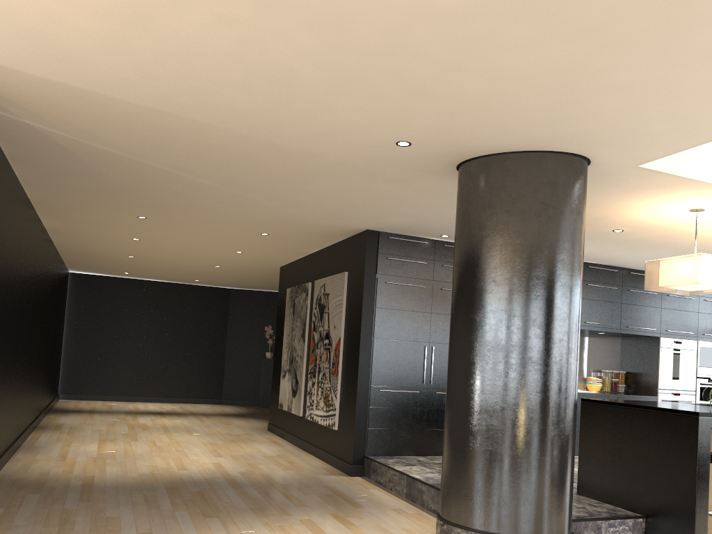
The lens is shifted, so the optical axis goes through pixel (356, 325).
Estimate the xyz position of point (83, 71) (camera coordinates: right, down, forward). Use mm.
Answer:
(-1463, -1364, 3298)

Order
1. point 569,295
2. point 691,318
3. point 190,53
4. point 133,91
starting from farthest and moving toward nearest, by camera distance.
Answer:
point 691,318, point 569,295, point 133,91, point 190,53

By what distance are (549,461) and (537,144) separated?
2036 millimetres

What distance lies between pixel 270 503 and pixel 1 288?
2.93 m

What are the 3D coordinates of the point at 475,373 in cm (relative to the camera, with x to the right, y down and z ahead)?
(81, 32, 412)

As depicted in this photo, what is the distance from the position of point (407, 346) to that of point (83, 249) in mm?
5886

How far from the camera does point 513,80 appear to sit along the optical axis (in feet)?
10.1

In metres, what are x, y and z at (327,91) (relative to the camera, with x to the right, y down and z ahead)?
(-0.15, -1.28, 3.35)

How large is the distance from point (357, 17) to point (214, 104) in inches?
52.4

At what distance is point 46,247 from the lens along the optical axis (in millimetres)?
8357

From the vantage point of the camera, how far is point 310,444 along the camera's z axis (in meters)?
8.05

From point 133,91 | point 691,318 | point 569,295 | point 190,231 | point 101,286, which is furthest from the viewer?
point 101,286

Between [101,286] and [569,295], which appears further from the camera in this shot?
[101,286]

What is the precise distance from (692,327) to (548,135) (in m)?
6.18

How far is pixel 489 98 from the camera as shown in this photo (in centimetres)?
330

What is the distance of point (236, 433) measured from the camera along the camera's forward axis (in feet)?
31.3

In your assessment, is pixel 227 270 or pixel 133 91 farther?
pixel 227 270

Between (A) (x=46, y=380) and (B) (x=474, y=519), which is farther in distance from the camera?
(A) (x=46, y=380)

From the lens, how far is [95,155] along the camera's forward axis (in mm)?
4774

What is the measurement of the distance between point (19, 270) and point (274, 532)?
3878 mm

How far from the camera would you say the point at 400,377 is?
22.8ft

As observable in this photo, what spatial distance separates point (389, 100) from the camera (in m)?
3.41

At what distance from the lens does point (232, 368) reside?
14381mm
